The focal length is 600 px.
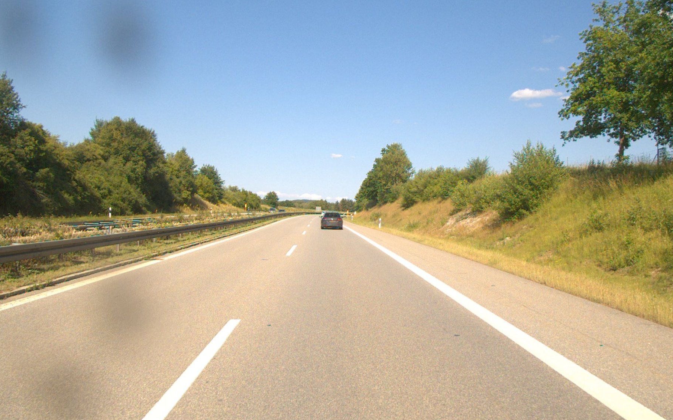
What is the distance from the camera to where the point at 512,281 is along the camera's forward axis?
13131 mm

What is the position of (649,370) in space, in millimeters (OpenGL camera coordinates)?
(3039, -1490, -5809)

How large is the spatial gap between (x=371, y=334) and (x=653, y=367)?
313 centimetres

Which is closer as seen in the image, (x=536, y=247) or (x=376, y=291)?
(x=376, y=291)

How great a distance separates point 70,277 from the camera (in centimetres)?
1258

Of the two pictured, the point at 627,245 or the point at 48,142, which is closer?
the point at 627,245

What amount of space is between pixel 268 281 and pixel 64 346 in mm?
6380

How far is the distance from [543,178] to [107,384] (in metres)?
30.4

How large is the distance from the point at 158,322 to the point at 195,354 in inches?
76.3

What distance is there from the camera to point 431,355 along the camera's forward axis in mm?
6453

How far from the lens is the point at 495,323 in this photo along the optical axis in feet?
26.9

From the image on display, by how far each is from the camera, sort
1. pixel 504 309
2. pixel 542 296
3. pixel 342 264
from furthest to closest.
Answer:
pixel 342 264 > pixel 542 296 > pixel 504 309

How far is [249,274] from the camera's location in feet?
47.0

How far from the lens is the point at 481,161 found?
206 ft

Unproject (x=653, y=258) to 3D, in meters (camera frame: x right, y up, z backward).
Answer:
(8.94, -1.30, -16.83)

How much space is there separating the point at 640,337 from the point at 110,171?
6738 cm

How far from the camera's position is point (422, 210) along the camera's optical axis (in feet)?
217

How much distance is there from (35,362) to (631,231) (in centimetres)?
1786

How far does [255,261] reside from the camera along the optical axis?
17704 mm

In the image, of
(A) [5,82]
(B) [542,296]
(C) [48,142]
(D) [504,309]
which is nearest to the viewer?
(D) [504,309]

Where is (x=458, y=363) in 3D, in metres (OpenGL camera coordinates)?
(1.23, -1.47, -6.04)

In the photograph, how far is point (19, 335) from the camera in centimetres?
733

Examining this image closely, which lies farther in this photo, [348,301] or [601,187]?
[601,187]
